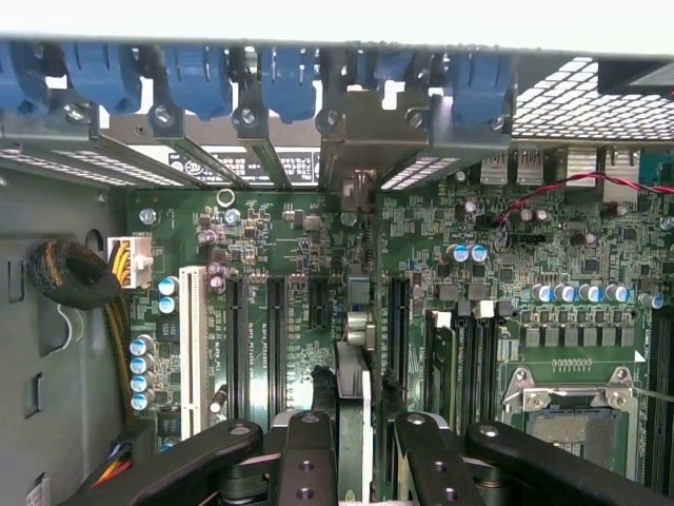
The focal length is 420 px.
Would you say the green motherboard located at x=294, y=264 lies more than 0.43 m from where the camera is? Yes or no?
No
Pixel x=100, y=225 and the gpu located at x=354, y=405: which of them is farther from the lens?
Pixel x=100, y=225
